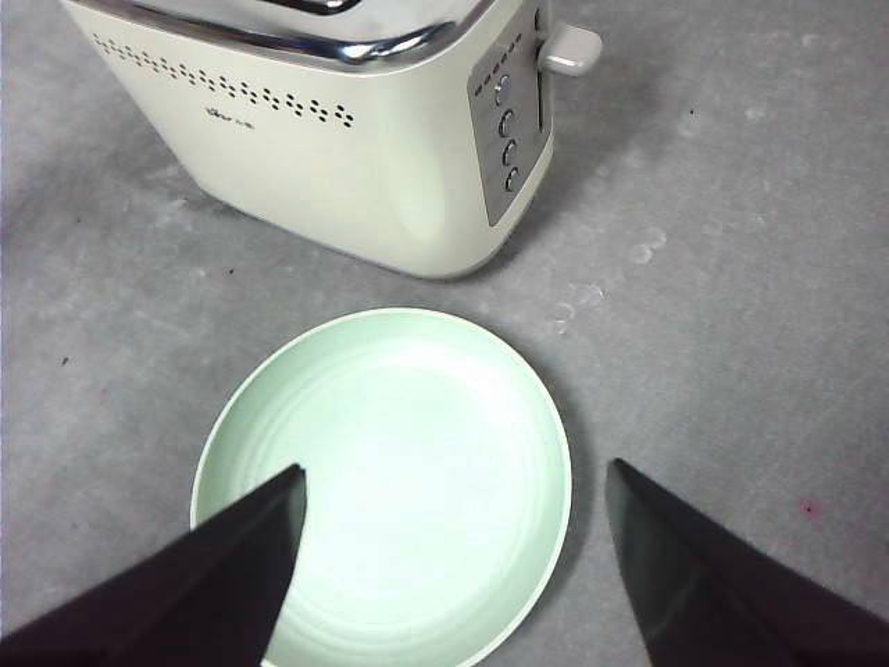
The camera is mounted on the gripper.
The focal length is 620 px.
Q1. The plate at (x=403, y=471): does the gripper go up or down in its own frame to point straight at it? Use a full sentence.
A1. In the gripper's own frame, the vertical direction toward the plate at (x=403, y=471) is down.

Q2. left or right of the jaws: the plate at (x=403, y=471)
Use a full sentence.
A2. In this image, the plate at (x=403, y=471) sits on the gripper's left.

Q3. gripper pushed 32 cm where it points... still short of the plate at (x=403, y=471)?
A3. No

